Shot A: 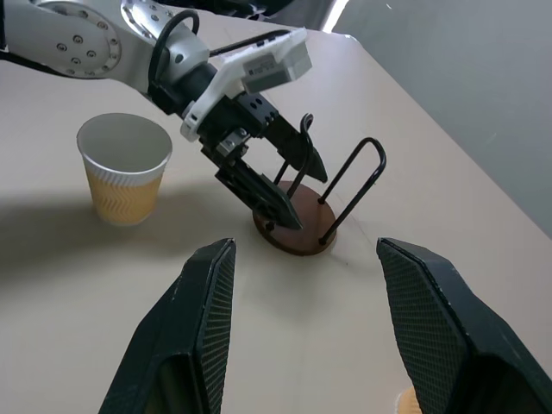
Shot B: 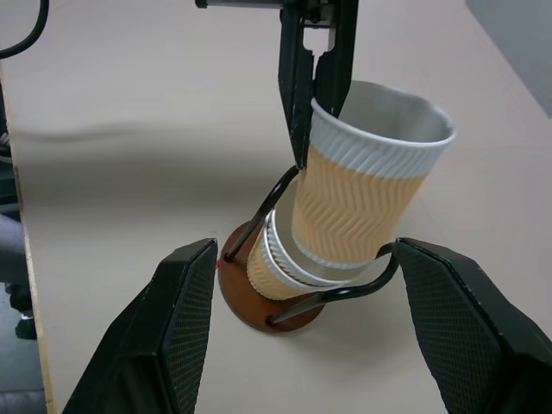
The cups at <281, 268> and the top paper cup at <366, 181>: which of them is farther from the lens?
The cups is more distant.
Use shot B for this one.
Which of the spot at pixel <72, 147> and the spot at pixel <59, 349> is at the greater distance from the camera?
Probably the spot at pixel <72, 147>.
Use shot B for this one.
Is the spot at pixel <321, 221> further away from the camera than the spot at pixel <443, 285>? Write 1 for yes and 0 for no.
1
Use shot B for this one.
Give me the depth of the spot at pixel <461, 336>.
Close to 7.0cm.
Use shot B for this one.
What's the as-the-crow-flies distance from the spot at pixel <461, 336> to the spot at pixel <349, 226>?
roughly 10.5cm
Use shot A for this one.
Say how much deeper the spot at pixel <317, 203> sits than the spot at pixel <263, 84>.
Looks like 19.3cm.
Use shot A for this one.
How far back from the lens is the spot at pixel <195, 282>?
Estimated at 7.5cm.
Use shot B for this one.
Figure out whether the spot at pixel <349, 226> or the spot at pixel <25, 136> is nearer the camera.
It looks like the spot at pixel <349, 226> is nearer.
